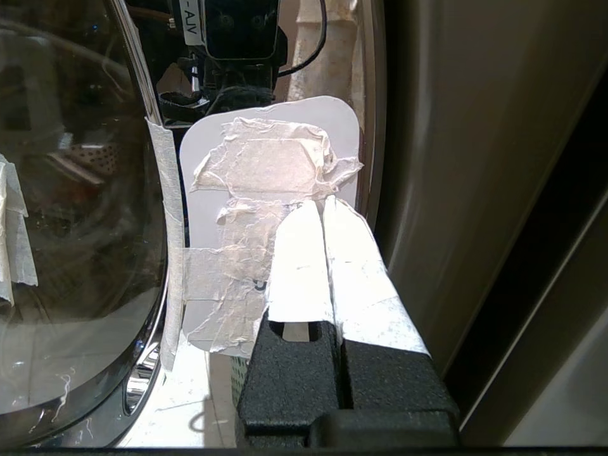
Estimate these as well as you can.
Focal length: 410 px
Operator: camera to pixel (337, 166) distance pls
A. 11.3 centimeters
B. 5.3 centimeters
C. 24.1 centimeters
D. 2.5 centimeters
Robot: A. 11.3 centimeters
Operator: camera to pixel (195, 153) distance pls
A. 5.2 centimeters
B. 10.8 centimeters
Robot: B. 10.8 centimeters
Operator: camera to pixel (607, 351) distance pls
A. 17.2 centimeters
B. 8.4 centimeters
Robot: A. 17.2 centimeters
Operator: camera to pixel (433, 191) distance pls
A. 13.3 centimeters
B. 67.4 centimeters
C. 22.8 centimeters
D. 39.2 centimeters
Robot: A. 13.3 centimeters
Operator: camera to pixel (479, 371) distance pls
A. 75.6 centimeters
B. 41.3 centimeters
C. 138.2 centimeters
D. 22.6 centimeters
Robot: D. 22.6 centimeters
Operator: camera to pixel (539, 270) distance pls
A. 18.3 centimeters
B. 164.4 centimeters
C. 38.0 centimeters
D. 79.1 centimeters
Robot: A. 18.3 centimeters
